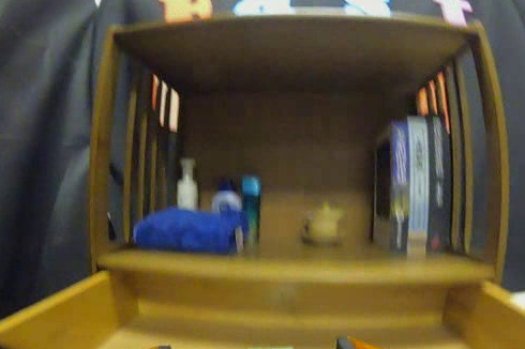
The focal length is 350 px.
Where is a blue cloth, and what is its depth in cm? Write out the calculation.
Position in the image: (175, 229)
Opposite edges: (134, 228), (236, 233)
Span in pixels = sqrt((236 - 134)^2 + (233 - 228)^2) = 102 px
Physical span: about 17.8 cm
Depth = focal length * physical span / span in pixels = 350 * 17.8 / 102 = 61.1 cm
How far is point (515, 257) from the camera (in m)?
1.119
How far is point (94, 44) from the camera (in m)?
1.395
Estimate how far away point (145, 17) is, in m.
1.438
